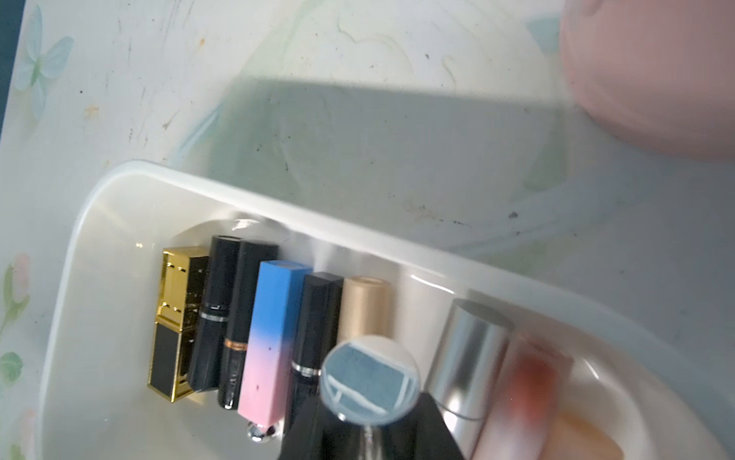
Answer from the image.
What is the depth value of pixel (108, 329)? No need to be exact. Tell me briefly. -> Pixel (108, 329) is at a depth of 18 centimeters.
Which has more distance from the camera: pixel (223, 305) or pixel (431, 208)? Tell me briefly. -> Of pixel (431, 208) and pixel (223, 305), the more distant from the viewpoint is pixel (223, 305).
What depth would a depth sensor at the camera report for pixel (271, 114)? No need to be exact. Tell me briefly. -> The distance between the lens and pixel (271, 114) is 20 centimeters.
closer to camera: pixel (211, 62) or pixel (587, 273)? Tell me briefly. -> Looking at pixel (211, 62) and pixel (587, 273), the camera sits closer to pixel (587, 273).
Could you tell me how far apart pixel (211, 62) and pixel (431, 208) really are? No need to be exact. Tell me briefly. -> Measured in 3D, the distance from pixel (211, 62) to pixel (431, 208) is 18 centimeters.
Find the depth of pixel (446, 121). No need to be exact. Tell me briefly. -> The camera sees pixel (446, 121) at a depth of 15 centimeters.
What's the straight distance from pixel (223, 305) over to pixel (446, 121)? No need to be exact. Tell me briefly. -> The actual distance between pixel (223, 305) and pixel (446, 121) is close to 14 centimeters.
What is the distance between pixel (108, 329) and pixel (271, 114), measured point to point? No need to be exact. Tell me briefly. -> distance from pixel (108, 329) to pixel (271, 114) is roughly 14 centimeters
